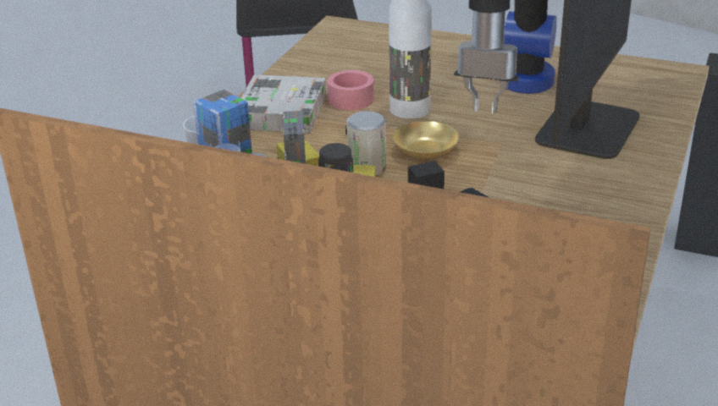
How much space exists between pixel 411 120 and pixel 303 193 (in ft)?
2.64

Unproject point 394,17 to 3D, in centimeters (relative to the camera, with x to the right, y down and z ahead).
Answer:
(7.3, -37.6, 208.8)

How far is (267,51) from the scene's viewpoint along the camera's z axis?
4.63 meters

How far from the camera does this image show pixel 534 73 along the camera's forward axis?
2280mm

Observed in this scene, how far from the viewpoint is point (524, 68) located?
2275 millimetres

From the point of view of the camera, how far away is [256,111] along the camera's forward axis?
84.51 inches

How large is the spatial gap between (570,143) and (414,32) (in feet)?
1.26

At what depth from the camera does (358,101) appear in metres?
2.23

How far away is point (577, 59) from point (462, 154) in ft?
0.99

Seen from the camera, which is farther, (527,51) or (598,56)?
(527,51)

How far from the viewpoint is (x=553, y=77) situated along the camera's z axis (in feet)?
7.51

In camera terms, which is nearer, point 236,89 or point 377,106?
point 377,106

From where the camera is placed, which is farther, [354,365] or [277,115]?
[277,115]

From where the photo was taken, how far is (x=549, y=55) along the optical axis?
2.24 m

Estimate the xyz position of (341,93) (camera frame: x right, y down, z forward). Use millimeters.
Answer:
(-37, -235, 2217)

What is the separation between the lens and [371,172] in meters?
1.94

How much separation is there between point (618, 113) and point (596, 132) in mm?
101
